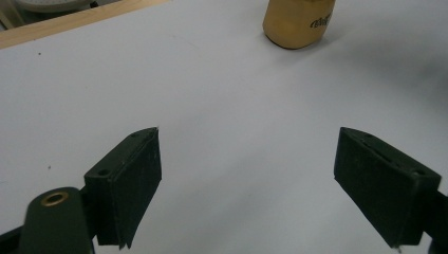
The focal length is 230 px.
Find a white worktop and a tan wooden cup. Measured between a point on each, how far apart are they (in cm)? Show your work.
White worktop: at (211, 95), depth ≈ 24.0 cm
Tan wooden cup: at (298, 20), depth ≈ 26.1 cm
Offset across the image ≈ 13.2 cm
Depth offset = 26.1 − 24.0 = 2.1 cm
Straight-line distance = √(offset across the image² + depth offset²) = √(13.2² + 2.1²) = 13.4 cm
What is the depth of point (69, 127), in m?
0.21
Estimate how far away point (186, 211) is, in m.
0.17
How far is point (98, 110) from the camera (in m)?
0.23
